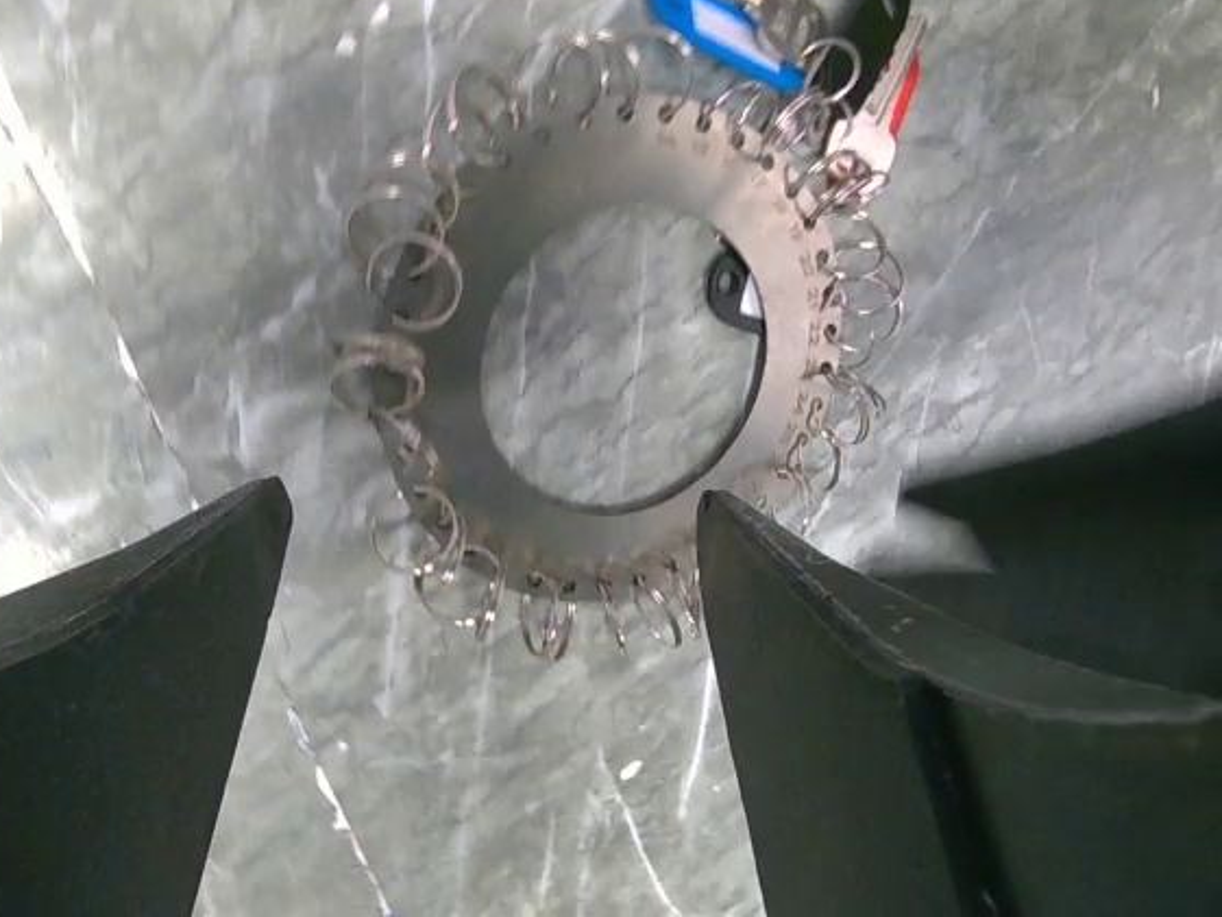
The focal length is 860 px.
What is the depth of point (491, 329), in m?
0.22
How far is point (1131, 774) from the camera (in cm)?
4.6
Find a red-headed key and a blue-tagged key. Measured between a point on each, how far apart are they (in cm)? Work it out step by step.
Red-headed key: at (889, 101), depth ≈ 24.4 cm
Blue-tagged key: at (726, 40), depth ≈ 22.1 cm
Difference in the image plane ≈ 5.3 cm
Depth difference = 24.4 − 22.1 = 2.3 cm
Distance = √(difference in the image plane² + depth difference²) = √(5.3² + 2.3²) = 5.8 cm
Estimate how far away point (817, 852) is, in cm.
8.6
